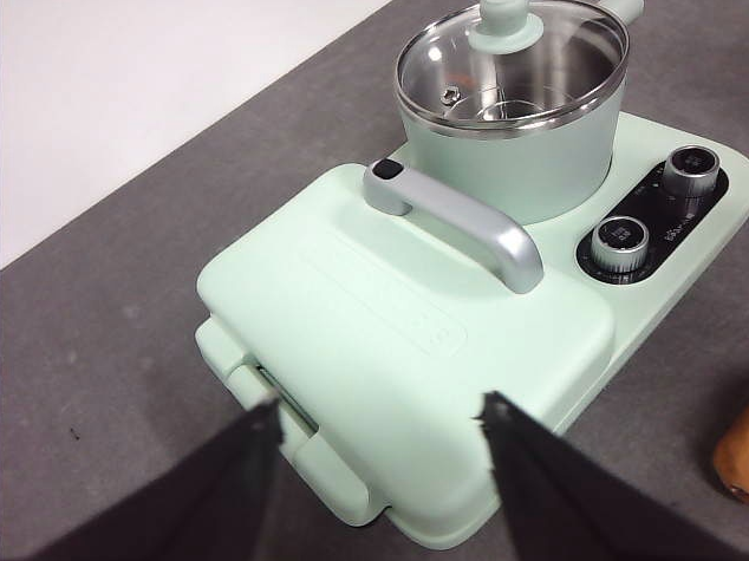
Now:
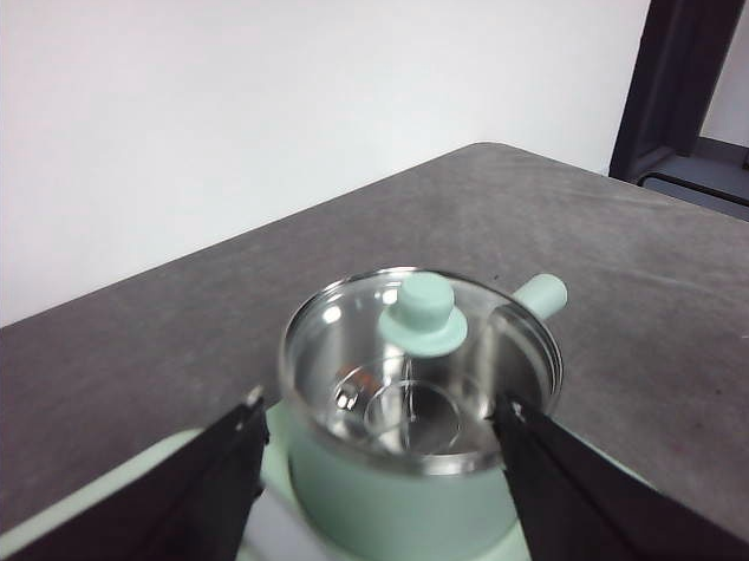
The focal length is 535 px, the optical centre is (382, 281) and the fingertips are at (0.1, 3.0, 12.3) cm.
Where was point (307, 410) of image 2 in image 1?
[427, 114]
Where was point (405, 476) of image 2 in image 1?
[507, 136]
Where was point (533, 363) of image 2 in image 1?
[601, 48]
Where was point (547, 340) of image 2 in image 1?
[614, 28]
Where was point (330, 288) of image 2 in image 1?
[428, 29]
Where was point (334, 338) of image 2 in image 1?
[441, 74]
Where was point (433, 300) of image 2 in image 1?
[510, 2]
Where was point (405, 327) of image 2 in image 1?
[491, 35]
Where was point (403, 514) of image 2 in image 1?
[511, 170]
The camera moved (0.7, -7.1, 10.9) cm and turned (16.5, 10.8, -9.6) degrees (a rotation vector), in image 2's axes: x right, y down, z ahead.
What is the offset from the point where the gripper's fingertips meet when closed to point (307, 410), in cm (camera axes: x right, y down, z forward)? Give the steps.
Same point in image 1: (427, 114)
Lens distortion: small
Without the rotation = (427, 114) rotated by (-16.5, -10.8, 9.6) degrees = (339, 274)
Shift in y = 274 - 410 = -136 px
Pixels from centre = 274 - 281 = -7 px
Depth = (focal length * move down - pixels from centre * move ahead) / shift = (535 * (-7.1) - (-7) * 10.9) / (-136) = (-3798.5 - (-76.3)) / (-136) = -3722.2 / (-136) = 27.4 cm
Right of the camera = (x - centre x) * depth / focal length = (307 - 382) * 27.4 / 535 = -3.8 cm
Down from the camera = (y - centre y) * depth / focal length = (410 - 281) * 27.4 / 535 = 6.6 cm
From the fingertips = (right, down, depth) - fingertips = (-3.8, 6.6, 27.4) - (0.1, 3.0, 12.3) = (-3.9, 3.6, 15.1) cm
Between the fingers? no
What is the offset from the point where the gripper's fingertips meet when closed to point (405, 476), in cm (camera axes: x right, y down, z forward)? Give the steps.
Same point in image 1: (507, 136)
Lens distortion: small
Without the rotation = (507, 136) rotated by (-16.5, -10.8, 9.6) degrees = (410, 308)
Shift in y = 308 - 476 = -168 px
Pixels from centre = 308 - 281 = 27 px
Depth = (focal length * move down - pixels from centre * move ahead) / shift = (535 * (-7.1) - 27 * 10.9) / (-168) = (-3798.5 - 294.3) / (-168) = -4092.8 / (-168) = 24.4 cm
Right of the camera = (x - centre x) * depth / focal length = (405 - 382) * 24.4 / 535 = 1.0 cm
Down from the camera = (y - centre y) * depth / focal length = (476 - 281) * 24.4 / 535 = 8.9 cm
From the fingertips = (right, down, depth) - fingertips = (1.0, 8.9, 24.4) - (0.1, 3.0, 12.3) = (0.9, 5.9, 12.1) cm
Between the fingers? no
